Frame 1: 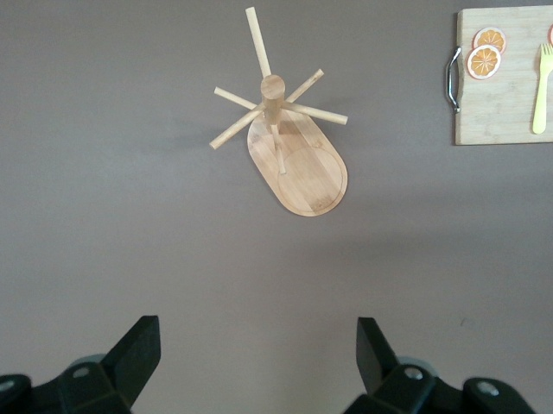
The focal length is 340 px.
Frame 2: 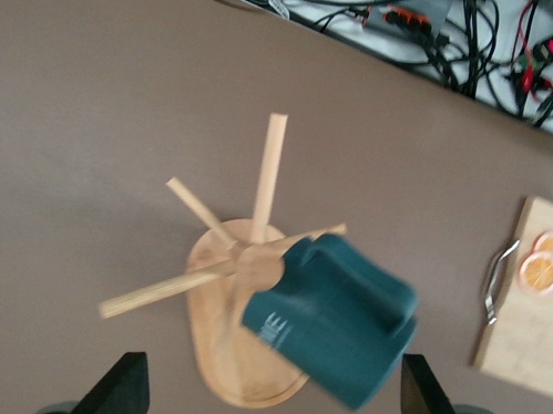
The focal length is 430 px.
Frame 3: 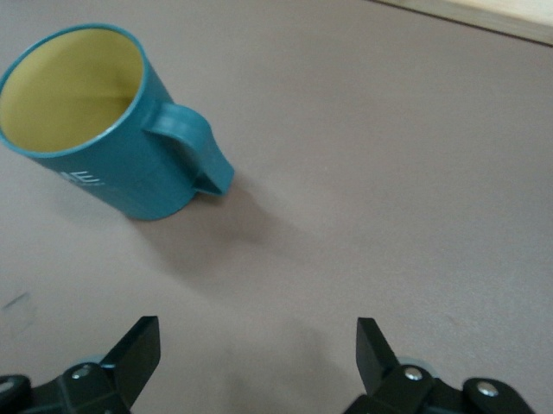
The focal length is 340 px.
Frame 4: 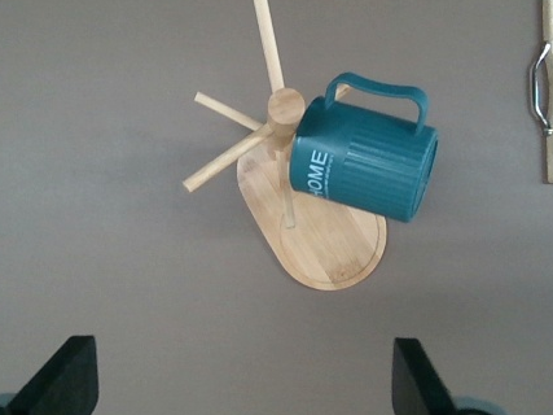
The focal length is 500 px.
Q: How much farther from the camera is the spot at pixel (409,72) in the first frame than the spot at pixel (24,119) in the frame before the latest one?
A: 17.0 inches
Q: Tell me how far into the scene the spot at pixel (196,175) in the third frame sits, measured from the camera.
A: about 9.0 inches
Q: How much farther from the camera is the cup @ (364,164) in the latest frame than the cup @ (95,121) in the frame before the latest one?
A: 5.5 inches
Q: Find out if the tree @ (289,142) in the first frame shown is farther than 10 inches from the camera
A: yes
